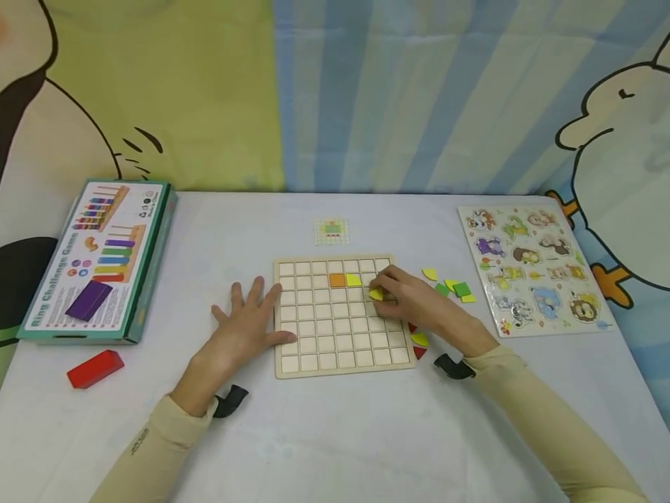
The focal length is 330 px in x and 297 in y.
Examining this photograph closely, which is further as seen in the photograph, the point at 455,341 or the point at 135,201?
the point at 135,201

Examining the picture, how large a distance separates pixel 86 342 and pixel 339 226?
45.0 centimetres

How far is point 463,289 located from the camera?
60.0 cm

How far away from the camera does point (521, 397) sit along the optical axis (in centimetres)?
40.3

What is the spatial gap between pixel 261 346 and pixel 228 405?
3.61 inches

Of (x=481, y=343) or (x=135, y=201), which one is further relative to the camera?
(x=135, y=201)

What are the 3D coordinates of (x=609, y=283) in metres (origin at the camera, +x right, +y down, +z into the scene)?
(0.529, 0.069, 0.642)

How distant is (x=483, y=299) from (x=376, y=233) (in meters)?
0.235

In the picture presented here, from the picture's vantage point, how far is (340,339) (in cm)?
53.2

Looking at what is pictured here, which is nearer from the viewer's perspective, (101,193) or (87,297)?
(87,297)

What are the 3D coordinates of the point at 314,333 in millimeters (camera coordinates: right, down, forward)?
(-34, 148, 532)

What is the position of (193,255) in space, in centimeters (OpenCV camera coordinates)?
(-25.2, 0.8, 57.9)

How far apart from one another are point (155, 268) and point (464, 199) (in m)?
0.629

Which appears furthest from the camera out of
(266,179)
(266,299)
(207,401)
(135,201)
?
(266,179)

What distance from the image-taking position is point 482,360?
42.8cm

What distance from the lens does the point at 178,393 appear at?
1.240 ft

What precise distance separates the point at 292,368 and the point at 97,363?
277 mm

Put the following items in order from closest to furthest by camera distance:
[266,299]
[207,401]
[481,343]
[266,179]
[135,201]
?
[207,401] → [481,343] → [266,299] → [135,201] → [266,179]

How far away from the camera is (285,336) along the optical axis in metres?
0.511

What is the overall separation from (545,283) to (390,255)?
29.8 cm

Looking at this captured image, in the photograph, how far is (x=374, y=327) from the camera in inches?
21.60

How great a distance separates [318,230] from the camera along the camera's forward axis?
0.631 meters

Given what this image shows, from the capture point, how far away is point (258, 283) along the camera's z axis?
0.551m
